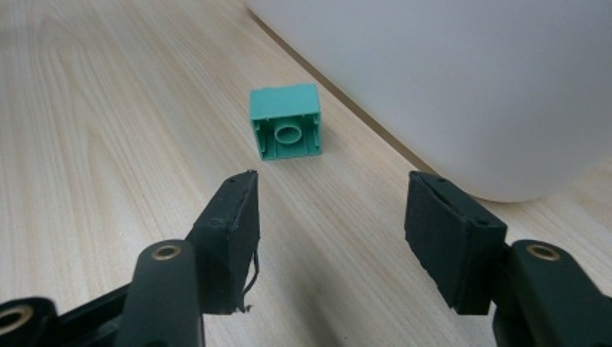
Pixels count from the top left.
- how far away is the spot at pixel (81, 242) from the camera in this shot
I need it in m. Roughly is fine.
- Its depth is about 0.14 m.
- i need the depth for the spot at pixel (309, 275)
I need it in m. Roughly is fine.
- It's roughly 0.13 m from the lens.
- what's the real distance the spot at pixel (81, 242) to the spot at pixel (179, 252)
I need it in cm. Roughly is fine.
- Around 11 cm.
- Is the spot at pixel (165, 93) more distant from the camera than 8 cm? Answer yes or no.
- yes
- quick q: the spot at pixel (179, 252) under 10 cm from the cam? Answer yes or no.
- yes
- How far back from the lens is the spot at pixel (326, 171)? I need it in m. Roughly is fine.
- It's roughly 0.16 m from the lens.
